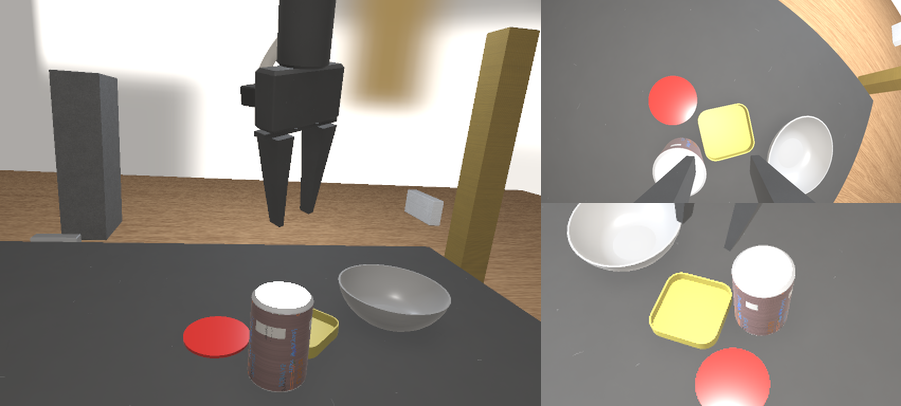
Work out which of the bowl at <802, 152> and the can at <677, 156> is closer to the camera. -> the can
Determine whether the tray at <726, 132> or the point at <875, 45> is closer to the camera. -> the tray at <726, 132>
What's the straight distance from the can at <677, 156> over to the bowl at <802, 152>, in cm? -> 29.7 cm
